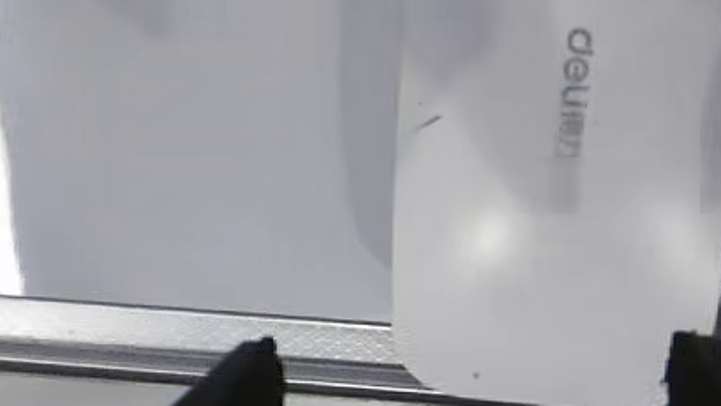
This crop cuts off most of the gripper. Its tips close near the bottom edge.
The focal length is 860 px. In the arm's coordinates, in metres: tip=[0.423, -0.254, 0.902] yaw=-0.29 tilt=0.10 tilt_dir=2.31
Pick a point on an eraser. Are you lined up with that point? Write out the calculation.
Eraser: pixel (563, 152)
Where the gripper would land: (485, 253)
Gap right in the picture ~ 0.014 m
Gap up in the picture ~ 0.021 m
Picture right, in the arm's axes = (cos(yaw), sin(yaw)) = (cos(-0.29), sin(-0.29)) = (0.958, -0.286)
Picture up, in the arm's axes = (-sin(yaw), cos(yaw)) = (0.286, 0.958)
Move = gap right * picture right + gap up * picture up = 0.014 * (0.958, -0.286) + 0.021 * (0.286, 0.958) = (0.019, 0.016) m
Target = tip + move = (0.423, -0.254) + (0.019, 0.016) = (0.442, -0.238) m
Distance to move = sqrt(0.019**2 + 0.016**2) = 0.025 m
Lined up (within 0.02 m)? 0.025 >= 0.02, so no
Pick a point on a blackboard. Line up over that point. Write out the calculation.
Blackboard: pixel (156, 82)
Where the gripper would land: (485, 253)
Gap right in the picture ~ -0.075 m
Gap up in the picture ~ 0.024 m
Picture right, in the arm's axes = (cos(yaw), sin(yaw)) = (cos(-0.29), sin(-0.29)) = (0.958, -0.286)
Picture up, in the arm's axes = (-sin(yaw), cos(yaw)) = (0.286, 0.958)
Move = gap right * picture right + gap up * picture up = -0.075 * (0.958, -0.286) + 0.024 * (0.286, 0.958) = (-0.065, 0.044) m
Target = tip + move = (0.423, -0.254) + (-0.065, 0.044) = (0.358, -0.210) m
Distance to move = sqrt((-0.065)**2 + 0.044**2) = 0.078 m
Lined up already (within 0.02 m)? 0.078 >= 0.02, so no
